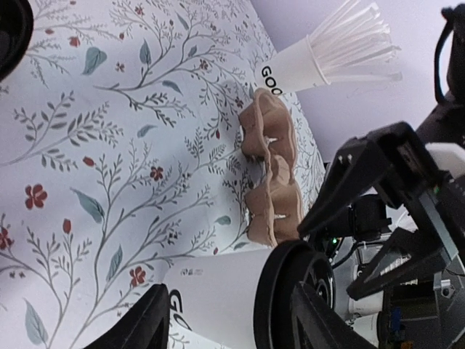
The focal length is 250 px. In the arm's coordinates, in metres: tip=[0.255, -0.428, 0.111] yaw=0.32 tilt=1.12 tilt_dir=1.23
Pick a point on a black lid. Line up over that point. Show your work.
Black lid: at (293, 263)
Going straight down, the gripper lands at: (115, 273)
Gap right in the image ≈ 0.045 m
Gap up in the image ≈ 0.012 m
Image right, in the arm's axes = (cos(yaw), sin(yaw)) = (cos(0.32), sin(0.32)) = (0.949, 0.315)
Image up, in the arm's axes = (-sin(yaw), cos(yaw)) = (-0.315, 0.949)
Move = gap right × image right + gap up × image up = 0.045 × (0.949, 0.315) + 0.012 × (-0.315, 0.949) = (0.039, 0.026) m
Goal = tip + move = (0.255, -0.428) + (0.039, 0.026) = (0.294, -0.402) m
Length of the move = √(0.039² + 0.026²) = 0.047 m
Already lined up (within 0.02 m)? 0.047 ≥ 0.02, so no
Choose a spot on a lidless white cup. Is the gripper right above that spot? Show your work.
Lidless white cup: at (293, 70)
Going straight down, the gripper lands at: (115, 273)
Gap right in the image ≈ 0.197 m
Gap up in the image ≈ 0.281 m
Image right, in the arm's axes = (cos(yaw), sin(yaw)) = (cos(0.32), sin(0.32)) = (0.949, 0.315)
Image up, in the arm's axes = (-sin(yaw), cos(yaw)) = (-0.315, 0.949)
Move = gap right × image right + gap up × image up = 0.197 × (0.949, 0.315) + 0.281 × (-0.315, 0.949) = (0.098, 0.329) m
Goal = tip + move = (0.255, -0.428) + (0.098, 0.329) = (0.353, -0.099) m
Length of the move = √(0.098² + 0.329²) = 0.343 m
Lined up (within 0.02 m)? 0.343 ≥ 0.02, so no
